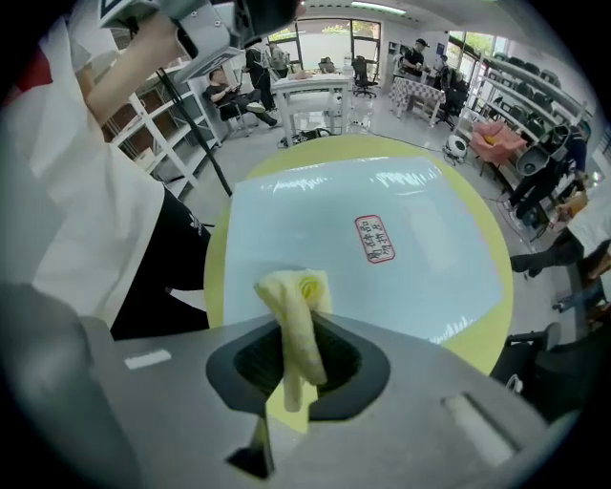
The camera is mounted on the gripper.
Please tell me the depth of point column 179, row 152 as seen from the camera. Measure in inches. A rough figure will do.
66 in.
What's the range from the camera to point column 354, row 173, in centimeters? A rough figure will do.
18 cm.
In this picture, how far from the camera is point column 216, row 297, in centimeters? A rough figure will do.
19 cm.
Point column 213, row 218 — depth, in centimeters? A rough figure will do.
129 cm.
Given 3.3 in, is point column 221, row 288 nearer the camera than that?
No.
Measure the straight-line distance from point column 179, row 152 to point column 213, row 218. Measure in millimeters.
1643 mm.
